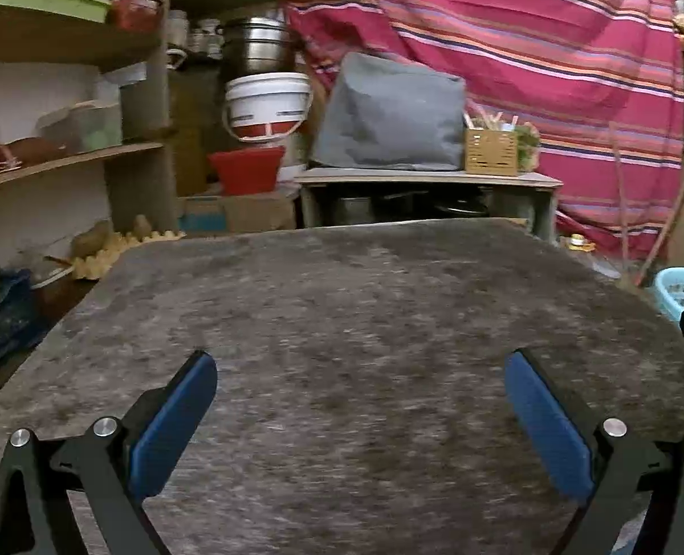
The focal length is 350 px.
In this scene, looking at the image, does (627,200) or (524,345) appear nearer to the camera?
(524,345)

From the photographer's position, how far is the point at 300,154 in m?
1.156

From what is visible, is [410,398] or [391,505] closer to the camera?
[391,505]

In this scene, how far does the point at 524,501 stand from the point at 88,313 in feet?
1.588

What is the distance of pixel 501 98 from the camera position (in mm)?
1097

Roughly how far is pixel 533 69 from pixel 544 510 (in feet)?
4.678

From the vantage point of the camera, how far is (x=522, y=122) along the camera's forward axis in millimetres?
1126

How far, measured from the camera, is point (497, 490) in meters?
0.157

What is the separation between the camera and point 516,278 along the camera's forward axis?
1.313 feet

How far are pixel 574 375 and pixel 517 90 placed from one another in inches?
48.93

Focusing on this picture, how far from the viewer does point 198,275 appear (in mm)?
470

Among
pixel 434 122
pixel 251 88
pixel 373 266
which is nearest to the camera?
pixel 373 266

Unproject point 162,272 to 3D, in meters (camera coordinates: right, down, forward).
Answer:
(-0.267, -0.004, 0.478)

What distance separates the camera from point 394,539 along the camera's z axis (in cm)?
14.1

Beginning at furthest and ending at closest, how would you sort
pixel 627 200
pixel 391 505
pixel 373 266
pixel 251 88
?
pixel 627 200 > pixel 251 88 > pixel 373 266 > pixel 391 505

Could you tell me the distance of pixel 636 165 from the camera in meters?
1.101

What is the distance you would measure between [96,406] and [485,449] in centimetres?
29.1

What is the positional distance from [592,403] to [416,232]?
428mm

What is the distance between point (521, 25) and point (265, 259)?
4.267ft

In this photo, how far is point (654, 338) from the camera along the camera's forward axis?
0.786 feet

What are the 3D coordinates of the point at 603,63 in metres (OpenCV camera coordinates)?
(1.085, -0.877, 0.952)

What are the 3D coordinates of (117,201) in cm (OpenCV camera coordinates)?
(-68.4, -21.9, 89.6)

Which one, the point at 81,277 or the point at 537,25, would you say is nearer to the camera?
the point at 81,277
